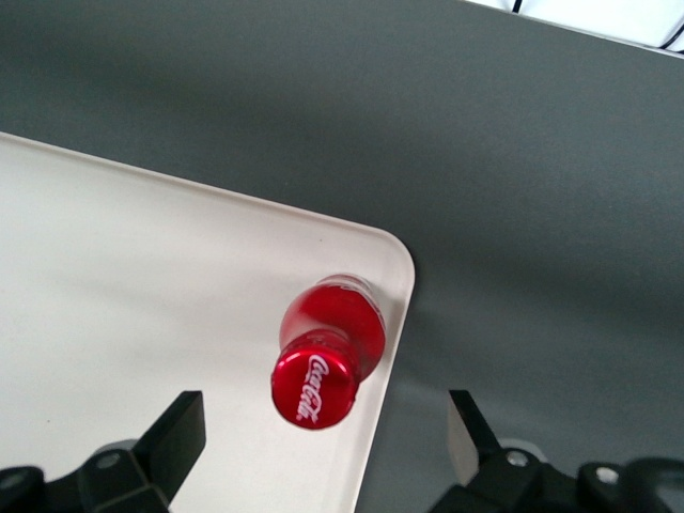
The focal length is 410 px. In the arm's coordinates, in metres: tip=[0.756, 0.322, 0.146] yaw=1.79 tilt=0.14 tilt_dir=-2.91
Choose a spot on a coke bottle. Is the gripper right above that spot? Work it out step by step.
Coke bottle: at (326, 358)
Going straight down, the gripper lands at: (321, 398)
Gap right in the image ≈ 0.003 m
Gap up in the image ≈ 0.020 m
Image right, in the arm's axes = (cos(yaw), sin(yaw)) = (cos(1.79), sin(1.79)) = (-0.217, 0.976)
Image up, in the arm's axes = (-sin(yaw), cos(yaw)) = (-0.976, -0.217)
Move = gap right × image right + gap up × image up = 0.003 × (-0.217, 0.976) + 0.020 × (-0.976, -0.217) = (-0.020, -0.001) m
Goal = tip + move = (0.756, 0.322) + (-0.020, -0.001) = (0.736, 0.321) m
Distance to move = √((-0.020)² + (-0.001)²) = 0.02002 m
Lined up (within 0.02 m)? 0.02002 ≥ 0.02, so no
